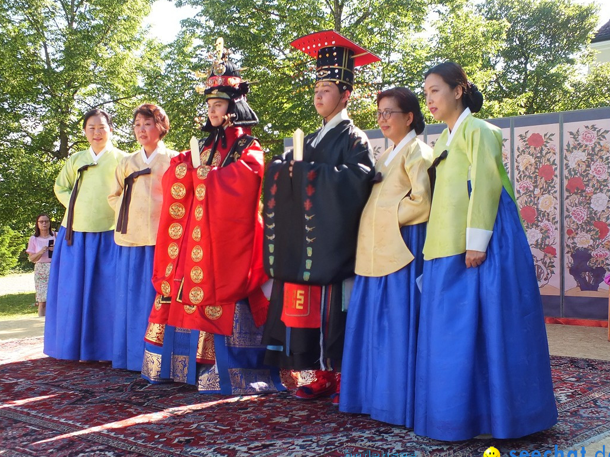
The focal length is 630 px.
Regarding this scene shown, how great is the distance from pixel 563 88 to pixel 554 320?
15.9 m

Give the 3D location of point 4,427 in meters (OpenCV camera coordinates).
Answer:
(-1.57, 1.04, 3.30)

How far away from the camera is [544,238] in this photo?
7120 millimetres

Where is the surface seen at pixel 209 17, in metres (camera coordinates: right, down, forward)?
(-1.90, -4.21, 12.61)

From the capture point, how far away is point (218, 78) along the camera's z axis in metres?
4.18

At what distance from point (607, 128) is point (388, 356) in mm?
4797

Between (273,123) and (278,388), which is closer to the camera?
(278,388)

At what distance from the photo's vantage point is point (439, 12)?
14.3m

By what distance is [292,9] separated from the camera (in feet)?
41.1

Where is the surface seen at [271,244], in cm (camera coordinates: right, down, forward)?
(-19, 9, 365)

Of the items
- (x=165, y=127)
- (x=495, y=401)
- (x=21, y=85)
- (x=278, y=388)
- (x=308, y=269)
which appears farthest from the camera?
(x=21, y=85)

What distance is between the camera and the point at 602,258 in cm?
677

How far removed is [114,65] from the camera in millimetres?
12810

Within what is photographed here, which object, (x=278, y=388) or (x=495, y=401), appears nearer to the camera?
(x=495, y=401)

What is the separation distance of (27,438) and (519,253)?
99.9 inches

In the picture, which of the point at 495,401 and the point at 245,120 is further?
the point at 245,120

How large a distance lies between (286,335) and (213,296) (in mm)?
587

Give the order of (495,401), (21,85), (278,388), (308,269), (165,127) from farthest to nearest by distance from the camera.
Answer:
1. (21,85)
2. (165,127)
3. (278,388)
4. (308,269)
5. (495,401)

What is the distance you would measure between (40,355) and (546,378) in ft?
13.8

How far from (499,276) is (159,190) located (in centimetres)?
268

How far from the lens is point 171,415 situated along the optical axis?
3447 millimetres

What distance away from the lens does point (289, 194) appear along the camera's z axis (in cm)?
362

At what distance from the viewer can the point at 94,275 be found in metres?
4.95
